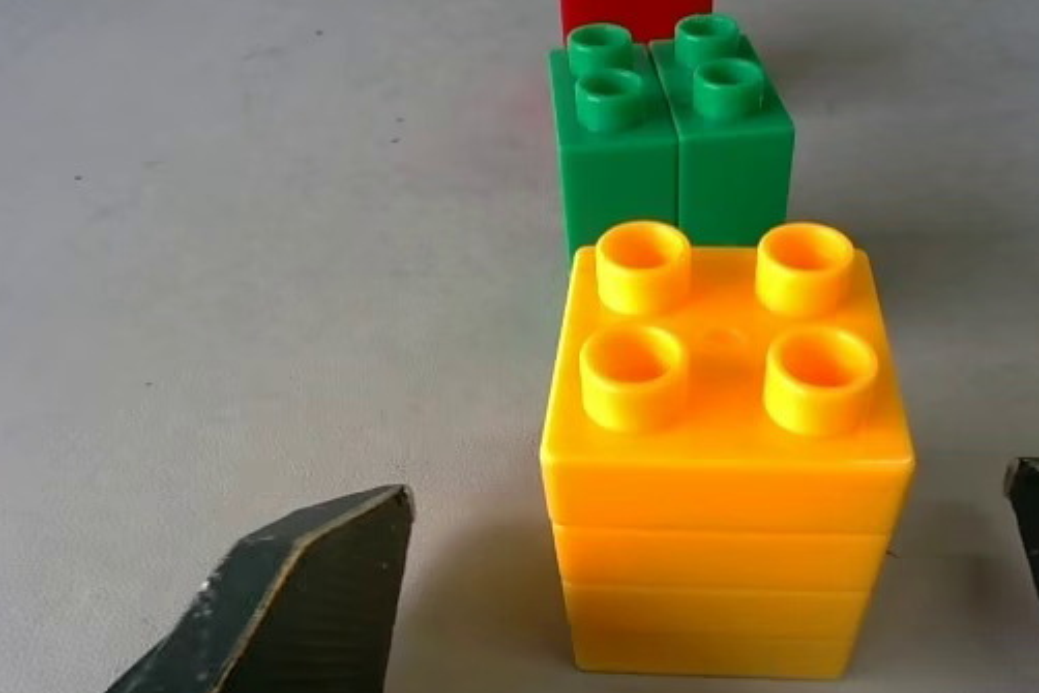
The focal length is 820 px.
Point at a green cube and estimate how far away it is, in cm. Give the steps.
Location: (731, 118)
Edges: (680, 137), (790, 119)
Apparent size = √((790 - 680)² + (137 - 119)²) = 111 px
True size ≈ 1.6 cm
Depth = focal length · true size / apparent size = 820 · 1.6 / 111 = 11.8 cm
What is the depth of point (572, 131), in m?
0.113
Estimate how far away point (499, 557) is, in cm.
10.7
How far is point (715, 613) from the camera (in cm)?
8.5
